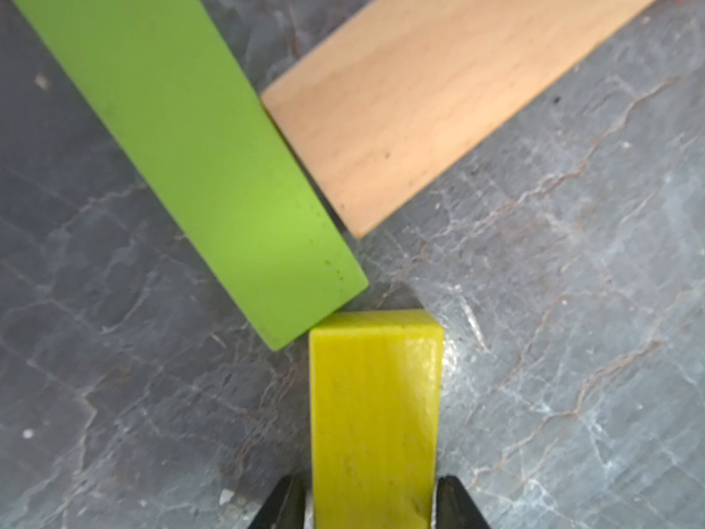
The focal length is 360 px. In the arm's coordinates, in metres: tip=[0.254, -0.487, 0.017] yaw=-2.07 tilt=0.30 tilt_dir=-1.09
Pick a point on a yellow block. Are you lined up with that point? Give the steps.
Yellow block: pixel (373, 427)
Going straight down, the gripper lands at: (366, 496)
Offset right in the image ≈ 0.000 m
Offset up in the image ≈ 0.026 m
Image right, in the arm's axes = (cos(yaw), sin(yaw)) = (cos(-2.07), sin(-2.07)) = (-0.479, -0.878)
Image up, in the arm's axes = (-sin(yaw), cos(yaw)) = (0.878, -0.479)
Move = offset right × image right + offset up × image up = 0.000 × (-0.479, -0.878) + 0.026 × (0.878, -0.479) = (0.023, -0.012) m
New position = tip + move = (0.254, -0.487) + (0.023, -0.012) = (0.277, -0.499) m
Length of the move = √(0.023² + (-0.012)²) = 0.026 m
Lined up (within 0.02 m)? 0.026 ≥ 0.02, so no
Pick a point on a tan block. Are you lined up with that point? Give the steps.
Tan block: pixel (402, 109)
Going straight down, the gripper lands at: (366, 496)
Offset right in the image ≈ 0.005 m
Offset up in the image ≈ 0.087 m
Image right, in the arm's axes = (cos(yaw), sin(yaw)) = (cos(-2.07), sin(-2.07)) = (-0.479, -0.878)
Image up, in the arm's axes = (-sin(yaw), cos(yaw)) = (0.878, -0.479)
Move = offset right × image right + offset up × image up = 0.005 × (-0.479, -0.878) + 0.087 × (0.878, -0.479) = (0.074, -0.046) m
New position = tip + move = (0.254, -0.487) + (0.074, -0.046) = (0.328, -0.533) m
Length of the move = √(0.074² + (-0.046)²) = 0.087 m
Lined up (within 0.02 m)? 0.087 ≥ 0.02, so no
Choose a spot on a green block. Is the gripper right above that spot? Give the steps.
Green block: pixel (202, 148)
Going straight down, the gripper lands at: (366, 496)
Offset right in the image ≈ -0.031 m
Offset up in the image ≈ 0.080 m
Image right, in the arm's axes = (cos(yaw), sin(yaw)) = (cos(-2.07), sin(-2.07)) = (-0.479, -0.878)
Image up, in the arm's axes = (-sin(yaw), cos(yaw)) = (0.878, -0.479)
Move = offset right × image right + offset up × image up = -0.031 × (-0.479, -0.878) + 0.080 × (0.878, -0.479) = (0.085, -0.011) m
New position = tip + move = (0.254, -0.487) + (0.085, -0.011) = (0.339, -0.498) m
Length of the move = √(0.085² + (-0.011)²) = 0.086 m
Lined up (within 0.02 m)? 0.086 ≥ 0.02, so no
